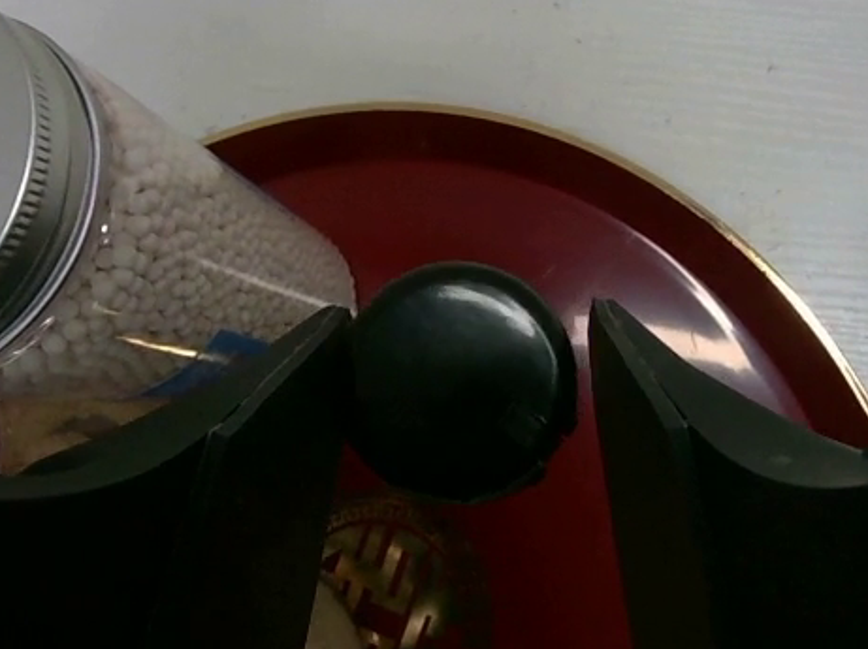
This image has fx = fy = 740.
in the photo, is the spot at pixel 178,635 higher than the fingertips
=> No
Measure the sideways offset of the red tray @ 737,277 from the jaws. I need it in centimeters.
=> Right by 7.6 centimeters
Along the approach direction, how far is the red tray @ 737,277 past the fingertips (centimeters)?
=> 4.5 centimeters
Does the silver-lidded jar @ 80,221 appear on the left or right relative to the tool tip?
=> Left
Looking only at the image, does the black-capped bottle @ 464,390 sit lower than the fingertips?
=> Yes
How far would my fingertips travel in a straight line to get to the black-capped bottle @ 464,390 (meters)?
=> 0.027 meters
